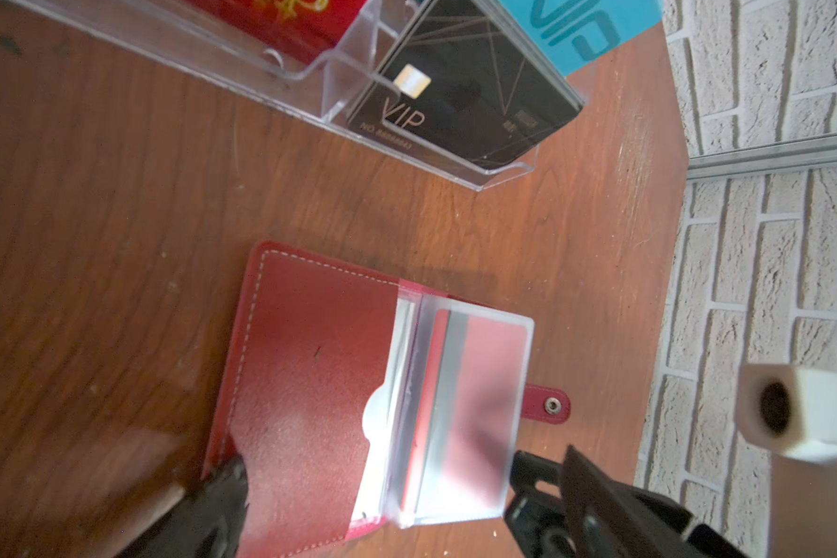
Input: In the image seen by the wrist camera, must the arm shift upward or downward to aim at the red VIP card at (301, 23)?
[A] up
[B] down
Output: [A] up
Input: Please tell me the depth of the red VIP card at (301, 23) as seen from the camera.
[A] 4 in
[B] 2 in
[C] 1 in
Output: [A] 4 in
Input: Would the gripper have to move left or right to meet the red VIP card at (301, 23)?
[A] left
[B] right
Output: [A] left
